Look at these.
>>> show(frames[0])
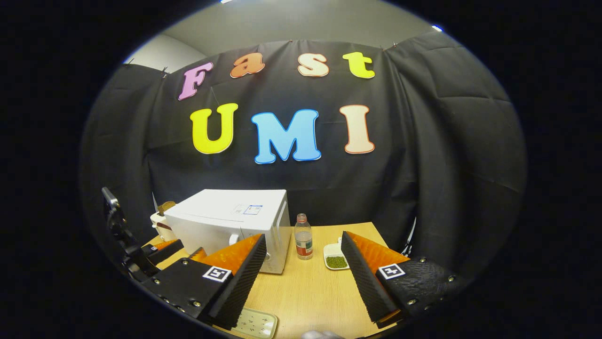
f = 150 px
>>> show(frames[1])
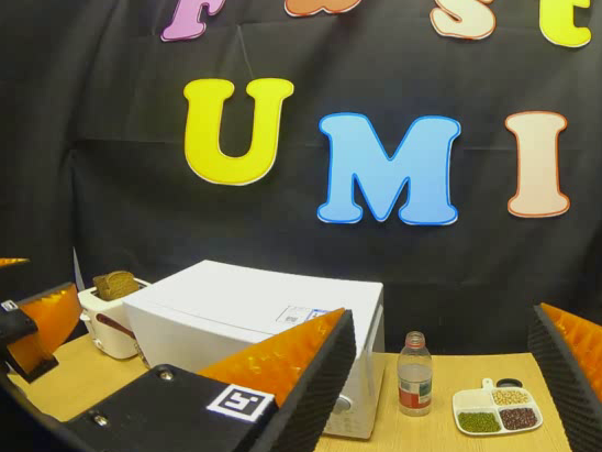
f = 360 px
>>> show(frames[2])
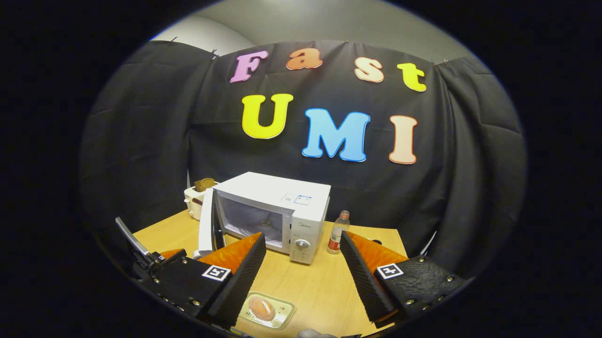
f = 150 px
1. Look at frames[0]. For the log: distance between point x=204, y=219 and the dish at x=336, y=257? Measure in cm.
44.3 cm
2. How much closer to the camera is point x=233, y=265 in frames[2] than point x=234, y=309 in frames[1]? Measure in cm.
48.6 cm
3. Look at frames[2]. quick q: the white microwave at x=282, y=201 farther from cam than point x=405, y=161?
no
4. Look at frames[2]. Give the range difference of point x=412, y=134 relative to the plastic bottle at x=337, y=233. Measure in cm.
15.8 cm
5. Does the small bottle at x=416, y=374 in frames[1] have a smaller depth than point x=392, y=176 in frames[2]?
yes
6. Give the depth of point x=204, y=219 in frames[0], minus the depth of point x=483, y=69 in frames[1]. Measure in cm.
-36.8 cm
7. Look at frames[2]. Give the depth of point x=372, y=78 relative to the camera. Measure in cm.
63.3 cm
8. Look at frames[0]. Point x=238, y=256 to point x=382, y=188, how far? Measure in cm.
78.5 cm
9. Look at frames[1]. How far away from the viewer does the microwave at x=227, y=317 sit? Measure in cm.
53.8 cm
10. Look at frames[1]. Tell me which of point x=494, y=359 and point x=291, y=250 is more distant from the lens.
point x=291, y=250
